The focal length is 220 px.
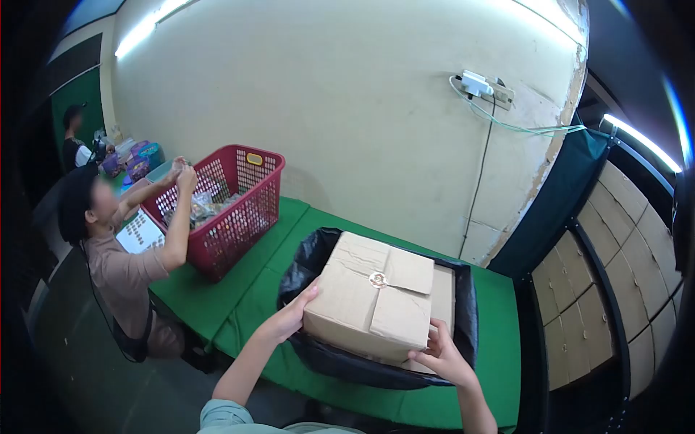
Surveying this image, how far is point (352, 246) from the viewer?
0.432m

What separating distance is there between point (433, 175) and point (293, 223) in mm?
668

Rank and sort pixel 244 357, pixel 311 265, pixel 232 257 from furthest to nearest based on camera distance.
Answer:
1. pixel 232 257
2. pixel 311 265
3. pixel 244 357

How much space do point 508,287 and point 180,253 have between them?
1.378 metres

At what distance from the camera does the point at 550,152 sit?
22.49 inches

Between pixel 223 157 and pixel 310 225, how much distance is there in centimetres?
56.9

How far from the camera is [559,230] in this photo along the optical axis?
26.42 inches

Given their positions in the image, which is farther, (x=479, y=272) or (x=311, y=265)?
(x=479, y=272)

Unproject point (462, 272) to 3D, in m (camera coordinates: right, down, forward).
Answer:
(0.310, 0.146, 0.554)

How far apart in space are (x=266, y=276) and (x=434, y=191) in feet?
2.484

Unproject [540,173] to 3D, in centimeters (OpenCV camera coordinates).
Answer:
(76.6, -19.2, 64.1)

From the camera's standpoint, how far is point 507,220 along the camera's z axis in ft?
2.683

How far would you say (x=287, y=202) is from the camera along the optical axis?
113.9cm

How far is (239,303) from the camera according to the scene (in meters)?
0.682

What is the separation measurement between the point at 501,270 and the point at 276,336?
1.164m

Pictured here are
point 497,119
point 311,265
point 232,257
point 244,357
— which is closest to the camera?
point 244,357

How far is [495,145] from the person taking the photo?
649 millimetres

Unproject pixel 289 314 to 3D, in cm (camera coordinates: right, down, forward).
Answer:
(-9.4, 14.1, 30.3)

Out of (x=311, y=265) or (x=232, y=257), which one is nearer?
(x=311, y=265)

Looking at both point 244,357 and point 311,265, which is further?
point 311,265

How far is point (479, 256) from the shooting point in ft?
3.221

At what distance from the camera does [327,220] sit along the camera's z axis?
1105 mm

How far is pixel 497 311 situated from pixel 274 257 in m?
1.070
